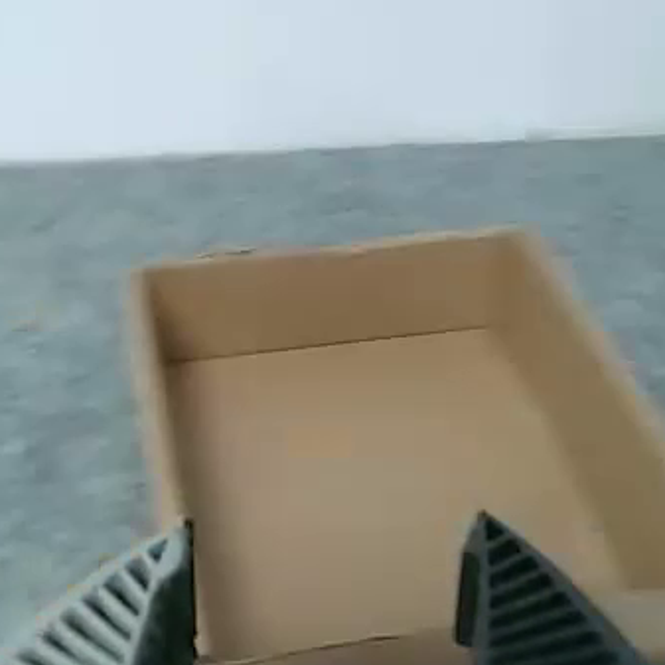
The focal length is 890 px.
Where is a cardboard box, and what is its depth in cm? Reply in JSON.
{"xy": [348, 399], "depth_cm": 34.4}
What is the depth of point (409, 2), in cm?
41.5
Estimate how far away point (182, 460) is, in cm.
32.2
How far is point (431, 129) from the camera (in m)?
0.47
